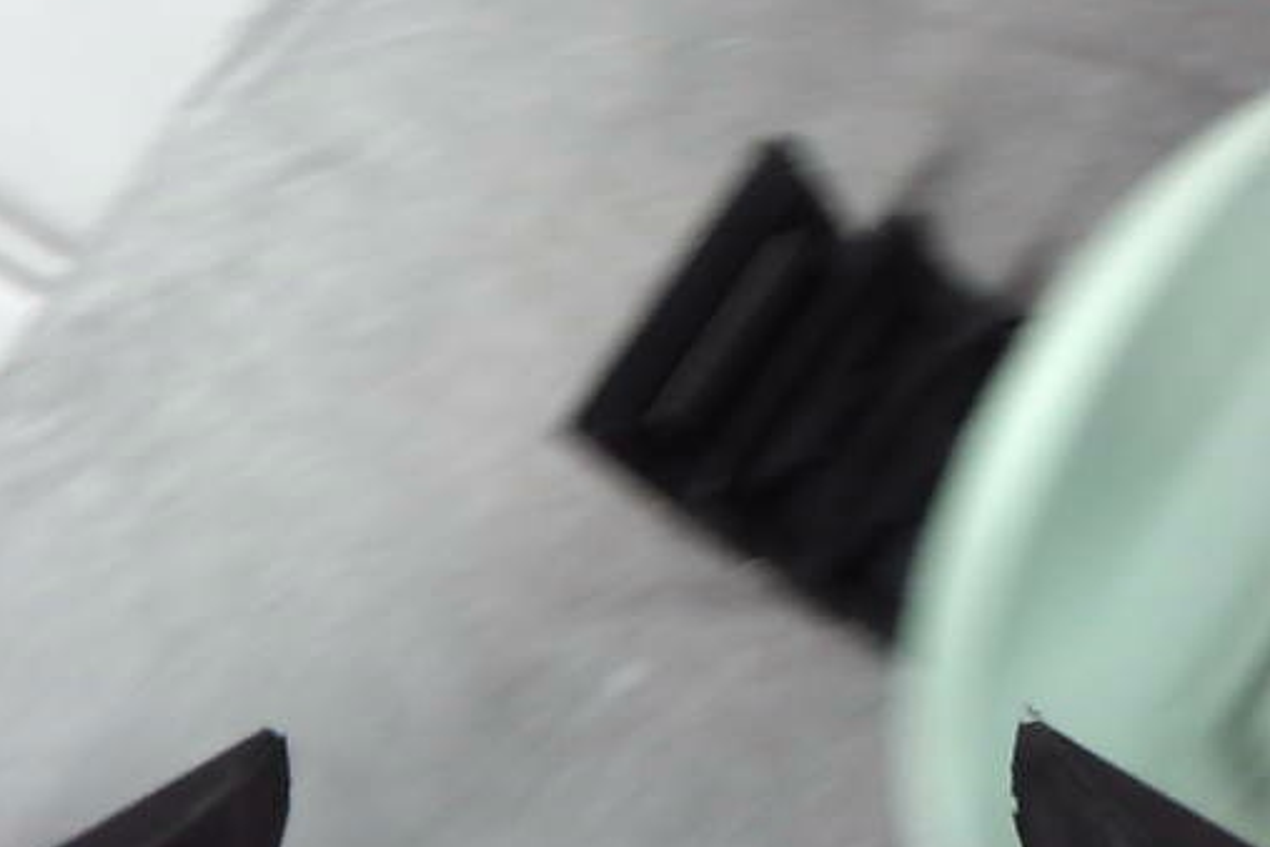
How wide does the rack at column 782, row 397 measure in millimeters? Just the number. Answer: 106
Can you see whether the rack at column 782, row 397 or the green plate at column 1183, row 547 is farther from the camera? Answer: rack
